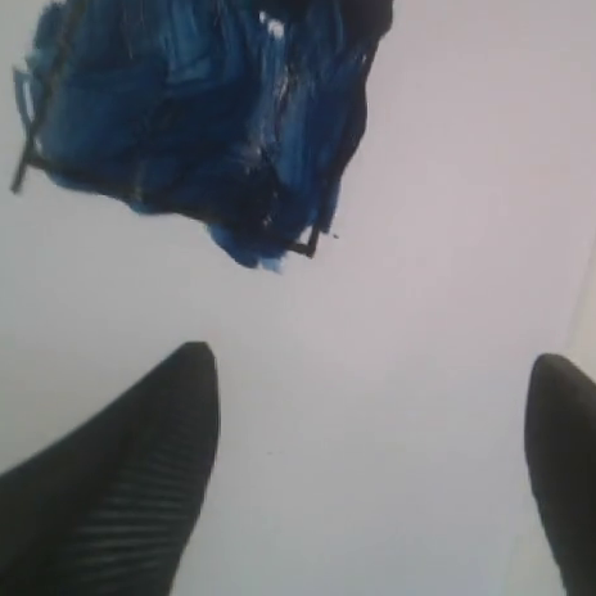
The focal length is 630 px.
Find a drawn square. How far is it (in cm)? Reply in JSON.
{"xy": [194, 108], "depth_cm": 18.6}
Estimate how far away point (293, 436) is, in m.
0.18
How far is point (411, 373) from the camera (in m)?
0.19
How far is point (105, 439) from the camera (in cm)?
8.3
